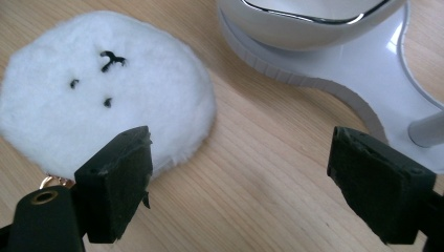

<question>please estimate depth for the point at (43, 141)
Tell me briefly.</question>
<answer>About 14.0 cm.</answer>
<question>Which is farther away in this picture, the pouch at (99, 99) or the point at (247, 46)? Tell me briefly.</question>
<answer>The point at (247, 46) is further away.</answer>
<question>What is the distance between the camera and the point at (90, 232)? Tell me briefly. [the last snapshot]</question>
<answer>The camera is 6.6 cm from the point at (90, 232).</answer>
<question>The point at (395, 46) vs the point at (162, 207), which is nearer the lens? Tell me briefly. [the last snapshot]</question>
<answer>The point at (162, 207) is closest.</answer>
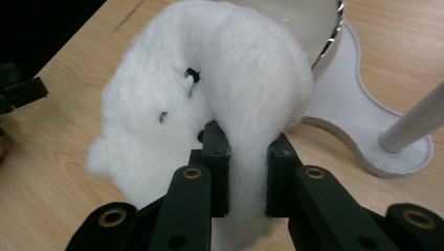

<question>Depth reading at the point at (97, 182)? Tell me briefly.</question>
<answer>Approximately 26.2 cm.</answer>
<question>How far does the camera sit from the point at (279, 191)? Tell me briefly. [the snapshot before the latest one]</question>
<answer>Looks like 16.4 cm.</answer>
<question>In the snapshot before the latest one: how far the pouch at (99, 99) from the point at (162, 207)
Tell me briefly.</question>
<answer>~8.6 cm</answer>
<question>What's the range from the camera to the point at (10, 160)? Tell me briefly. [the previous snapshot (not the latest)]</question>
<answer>About 16.9 cm.</answer>
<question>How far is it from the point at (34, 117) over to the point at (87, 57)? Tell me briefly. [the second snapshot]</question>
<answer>11.6 cm</answer>
